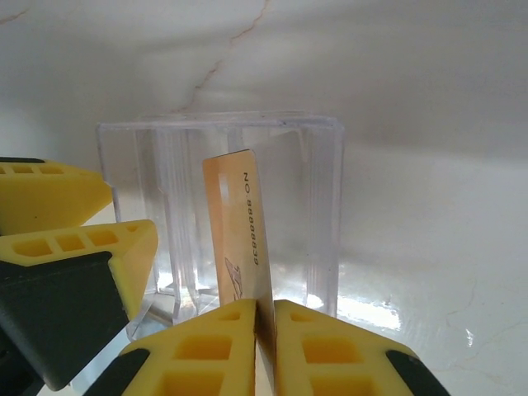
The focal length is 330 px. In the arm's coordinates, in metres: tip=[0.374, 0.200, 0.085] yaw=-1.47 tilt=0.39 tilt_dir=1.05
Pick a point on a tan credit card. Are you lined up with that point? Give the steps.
Tan credit card: at (253, 276)
Going straight down, the gripper lands at: (312, 234)
Offset right in the image ≈ -0.004 m
Offset up in the image ≈ 0.011 m (measured parallel to the ground, though from here the point appears below the landing spot)
Image right, in the arm's axes = (cos(yaw), sin(yaw)) = (cos(-1.47), sin(-1.47)) = (0.101, -0.995)
Image up, in the arm's axes = (-sin(yaw), cos(yaw)) = (0.995, 0.101)
Move = offset right · image right + offset up · image up = -0.004 · (0.101, -0.995) + 0.011 · (0.995, 0.101) = (0.011, 0.005) m
Goal = tip + move = (0.374, 0.200) + (0.011, 0.005) = (0.385, 0.205) m
Distance to move = √(0.011² + 0.005²) = 0.012 m
Lined up (within 0.02 m)? 0.012 < 0.02, so yes
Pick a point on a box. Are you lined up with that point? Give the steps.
Box: at (153, 156)
Going straight down, the gripper lands at: (312, 234)
Offset right in the image ≈ -0.090 m
Offset up in the image ≈ 0.034 m
Image right, in the arm's axes = (cos(yaw), sin(yaw)) = (cos(-1.47), sin(-1.47)) = (0.101, -0.995)
Image up, in the arm's axes = (-sin(yaw), cos(yaw)) = (0.995, 0.101)
Move = offset right · image right + offset up · image up = -0.090 · (0.101, -0.995) + 0.034 · (0.995, 0.101) = (0.025, 0.093) m
Goal = tip + move = (0.374, 0.200) + (0.025, 0.093) = (0.399, 0.293) m
Distance to move = √(0.025² + 0.093²) = 0.096 m
Lined up (within 0.02 m)? 0.096 ≥ 0.02, so no
